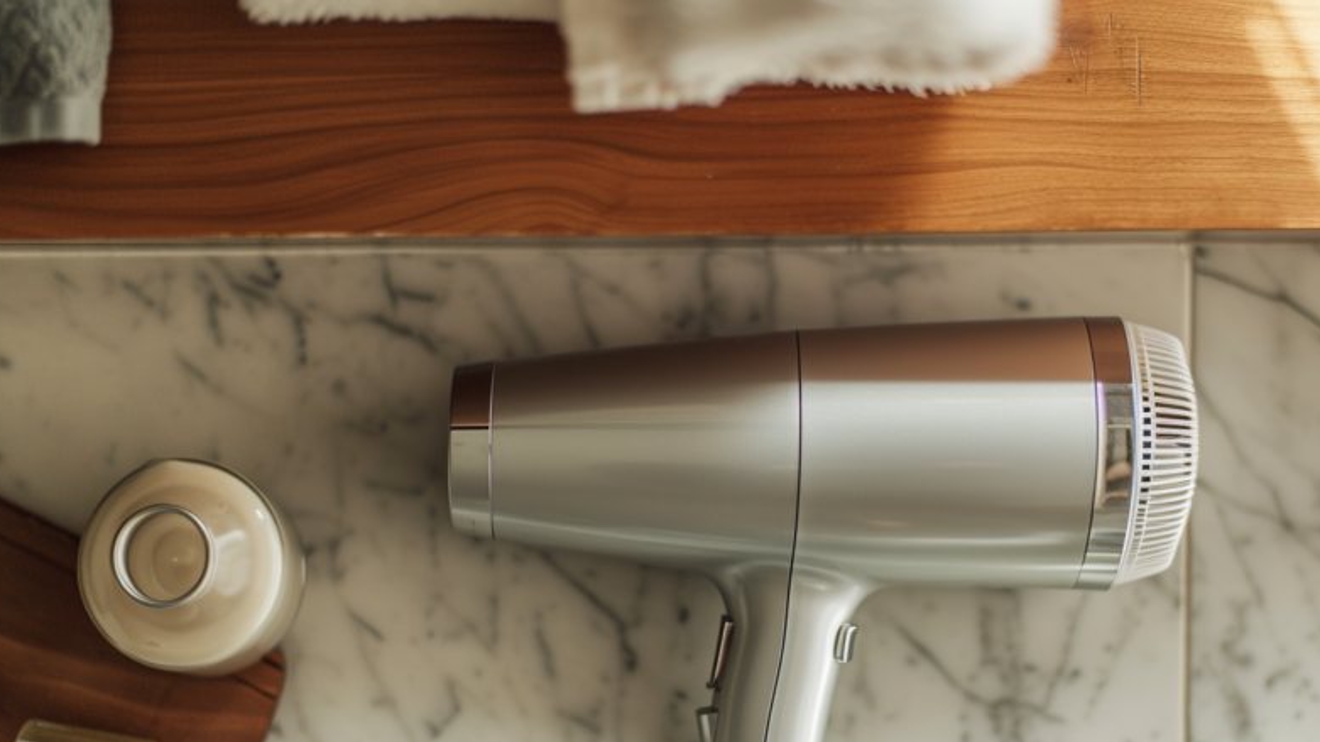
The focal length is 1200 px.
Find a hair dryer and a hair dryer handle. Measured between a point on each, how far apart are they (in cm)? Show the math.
Hair dryer: pixel (829, 511), depth ≈ 37.4 cm
Hair dryer handle: pixel (771, 737), depth ≈ 39.8 cm
Difference across the image ≈ 7.8 cm
Depth difference = 39.8 − 37.4 = 2.4 cm
Straight-line distance = √(difference across the image² + depth difference²) = √(7.8² + 2.4²) = 8.2 cm
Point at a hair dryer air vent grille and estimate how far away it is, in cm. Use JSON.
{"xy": [1158, 452], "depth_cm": 37.2}
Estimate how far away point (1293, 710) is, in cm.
44.6
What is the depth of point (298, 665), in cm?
43.6
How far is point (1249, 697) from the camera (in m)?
0.445
